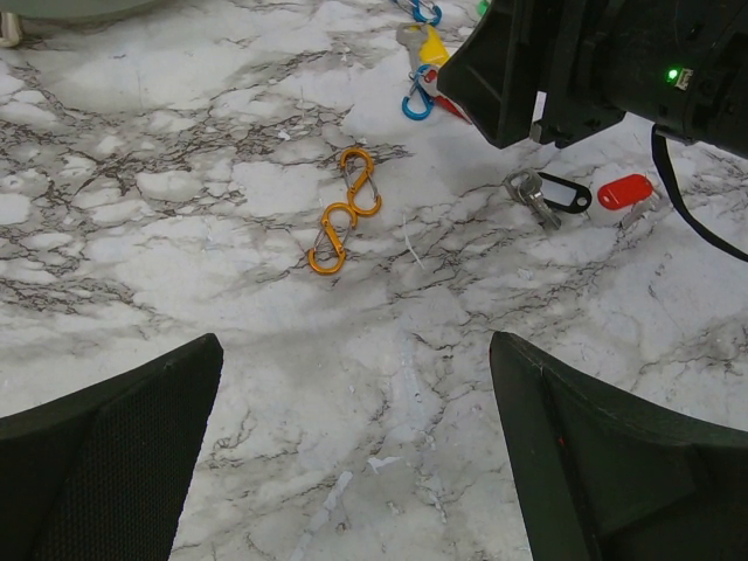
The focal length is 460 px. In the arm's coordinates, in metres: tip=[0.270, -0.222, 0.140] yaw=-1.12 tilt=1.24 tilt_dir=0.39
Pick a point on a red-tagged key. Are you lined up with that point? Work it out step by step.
Red-tagged key: at (627, 192)
Where the gripper would land, going straight down: (327, 396)
Error right in the image ≈ 0.224 m
Error up in the image ≈ 0.156 m
Image right, in the arm's axes = (cos(yaw), sin(yaw)) = (cos(-1.12), sin(-1.12)) = (0.436, -0.900)
Image up, in the arm's axes = (-sin(yaw), cos(yaw)) = (0.900, 0.436)
Move = error right × image right + error up × image up = 0.224 × (0.436, -0.900) + 0.156 × (0.900, 0.436) = (0.238, -0.134) m
Target = tip + move = (0.270, -0.222) + (0.238, -0.134) = (0.508, -0.356) m
Length of the move = √(0.238² + (-0.134)²) = 0.273 m
Lined up (within 0.02 m)? 0.273 ≥ 0.02, so no
